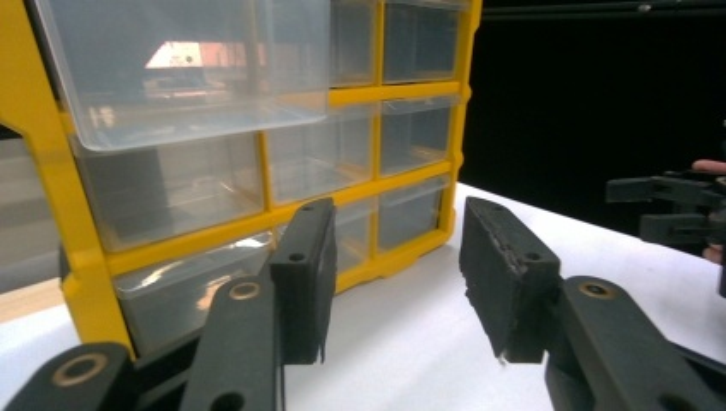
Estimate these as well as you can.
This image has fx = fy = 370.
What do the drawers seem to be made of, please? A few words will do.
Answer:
Clear plastic
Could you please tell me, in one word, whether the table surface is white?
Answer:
Yes
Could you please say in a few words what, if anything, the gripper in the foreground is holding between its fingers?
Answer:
Nothing, it's empty
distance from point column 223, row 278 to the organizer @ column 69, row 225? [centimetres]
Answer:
12.0
